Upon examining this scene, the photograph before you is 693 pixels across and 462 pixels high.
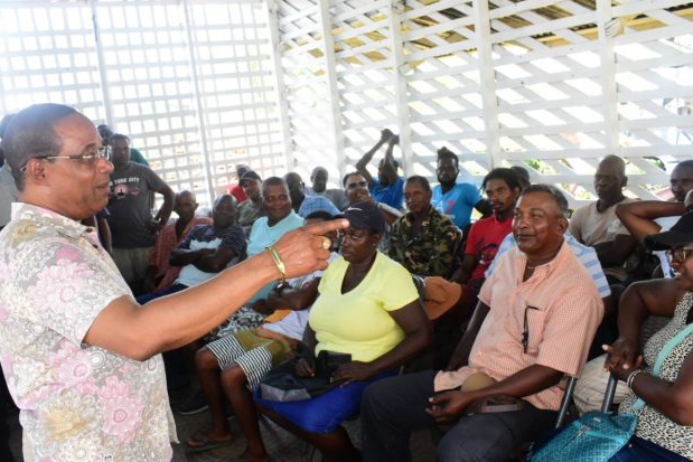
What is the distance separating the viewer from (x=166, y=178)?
8.42 metres

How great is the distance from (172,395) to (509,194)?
276cm

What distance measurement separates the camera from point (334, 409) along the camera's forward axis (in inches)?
114

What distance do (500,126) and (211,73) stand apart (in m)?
4.34

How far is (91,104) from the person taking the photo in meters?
7.71

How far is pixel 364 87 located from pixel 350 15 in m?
0.85

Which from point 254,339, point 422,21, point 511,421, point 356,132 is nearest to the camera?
point 511,421

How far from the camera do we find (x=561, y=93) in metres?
5.48

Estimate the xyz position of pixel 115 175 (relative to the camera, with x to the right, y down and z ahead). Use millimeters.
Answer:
(-2046, -497, 5479)

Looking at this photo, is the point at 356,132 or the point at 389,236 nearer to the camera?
the point at 389,236

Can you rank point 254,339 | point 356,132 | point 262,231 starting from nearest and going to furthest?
point 254,339 < point 262,231 < point 356,132

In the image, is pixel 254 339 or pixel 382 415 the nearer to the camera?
pixel 382 415

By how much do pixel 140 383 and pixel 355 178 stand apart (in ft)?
14.2

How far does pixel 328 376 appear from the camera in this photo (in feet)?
9.95

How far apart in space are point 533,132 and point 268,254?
15.8ft

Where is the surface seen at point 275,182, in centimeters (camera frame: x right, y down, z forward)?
(-52, -35, 458)

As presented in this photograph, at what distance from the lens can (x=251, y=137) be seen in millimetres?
9068

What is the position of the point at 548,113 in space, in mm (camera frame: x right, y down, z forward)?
(1807, -1056, 5701)

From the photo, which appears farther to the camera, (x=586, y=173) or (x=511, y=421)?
(x=586, y=173)

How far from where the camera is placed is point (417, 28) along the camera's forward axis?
6.63 m

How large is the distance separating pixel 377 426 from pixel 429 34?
184 inches

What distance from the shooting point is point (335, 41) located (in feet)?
25.5

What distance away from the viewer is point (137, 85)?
800 cm
